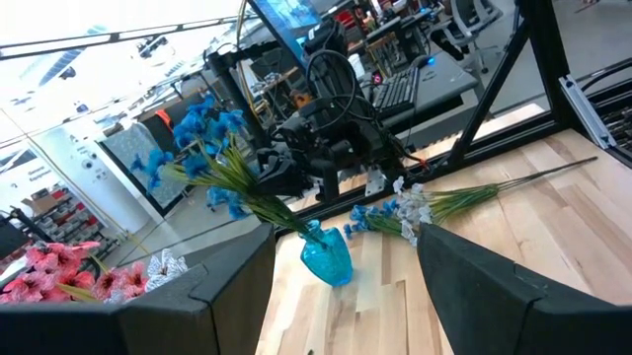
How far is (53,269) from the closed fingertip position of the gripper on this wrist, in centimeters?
30.6

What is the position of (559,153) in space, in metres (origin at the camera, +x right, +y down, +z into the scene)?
(0.441, -0.050, 0.580)

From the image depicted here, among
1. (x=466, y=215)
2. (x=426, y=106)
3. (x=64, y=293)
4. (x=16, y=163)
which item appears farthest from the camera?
(x=16, y=163)

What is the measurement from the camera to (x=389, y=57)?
377.1cm

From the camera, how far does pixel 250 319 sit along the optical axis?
3.14 inches

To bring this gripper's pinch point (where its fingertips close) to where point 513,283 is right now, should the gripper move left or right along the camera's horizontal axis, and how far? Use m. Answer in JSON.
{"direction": "right", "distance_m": 0.030}

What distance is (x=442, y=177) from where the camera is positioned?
71.6 centimetres

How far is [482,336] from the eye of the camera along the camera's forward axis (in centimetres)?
7.2

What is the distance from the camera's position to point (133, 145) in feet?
17.084

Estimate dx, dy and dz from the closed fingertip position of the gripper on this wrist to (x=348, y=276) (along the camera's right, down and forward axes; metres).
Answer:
(0.044, 0.160, 0.485)

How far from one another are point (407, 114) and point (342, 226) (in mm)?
453

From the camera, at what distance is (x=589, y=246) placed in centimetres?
40.7

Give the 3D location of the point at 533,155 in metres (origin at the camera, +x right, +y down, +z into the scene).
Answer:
(0.417, -0.049, 0.616)

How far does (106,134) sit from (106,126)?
131mm

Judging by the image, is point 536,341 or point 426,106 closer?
point 536,341

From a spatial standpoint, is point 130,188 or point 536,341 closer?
point 536,341

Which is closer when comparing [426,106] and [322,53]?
[322,53]

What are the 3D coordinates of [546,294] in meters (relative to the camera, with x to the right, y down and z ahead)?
(0.043, 0.022, 0.060)

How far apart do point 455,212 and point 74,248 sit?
56.9 centimetres

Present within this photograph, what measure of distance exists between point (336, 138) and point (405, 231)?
0.209 m

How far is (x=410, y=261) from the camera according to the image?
1.810 feet

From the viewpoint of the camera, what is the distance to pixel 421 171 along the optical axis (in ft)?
2.573

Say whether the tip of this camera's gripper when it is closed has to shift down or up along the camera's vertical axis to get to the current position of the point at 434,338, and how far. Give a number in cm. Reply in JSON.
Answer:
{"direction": "down", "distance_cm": 18.7}

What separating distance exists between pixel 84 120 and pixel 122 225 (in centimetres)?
178.7

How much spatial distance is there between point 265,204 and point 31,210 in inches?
231.45

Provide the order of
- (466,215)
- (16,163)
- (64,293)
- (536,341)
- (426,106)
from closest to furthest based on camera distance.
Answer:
(536,341) < (64,293) < (466,215) < (426,106) < (16,163)

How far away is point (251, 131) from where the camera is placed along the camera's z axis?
3.980 ft
